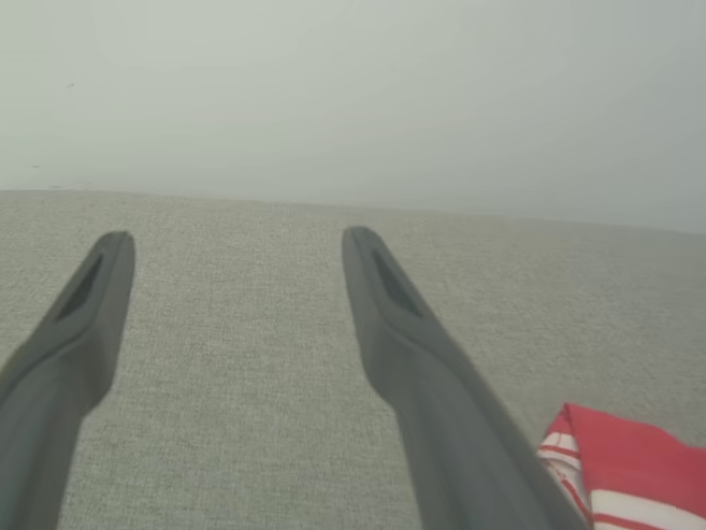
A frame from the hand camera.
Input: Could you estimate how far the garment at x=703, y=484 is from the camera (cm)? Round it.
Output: I'd say 27 centimeters.
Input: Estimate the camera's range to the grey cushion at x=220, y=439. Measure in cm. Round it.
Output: That's 25 centimeters.
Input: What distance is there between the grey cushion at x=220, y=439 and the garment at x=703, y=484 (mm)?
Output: About 217 millimeters, straight-line.
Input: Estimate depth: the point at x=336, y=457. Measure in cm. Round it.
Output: I'd say 25 centimeters.
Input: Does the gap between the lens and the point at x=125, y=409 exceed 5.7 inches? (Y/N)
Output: Y
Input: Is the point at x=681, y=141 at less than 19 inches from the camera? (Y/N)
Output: N
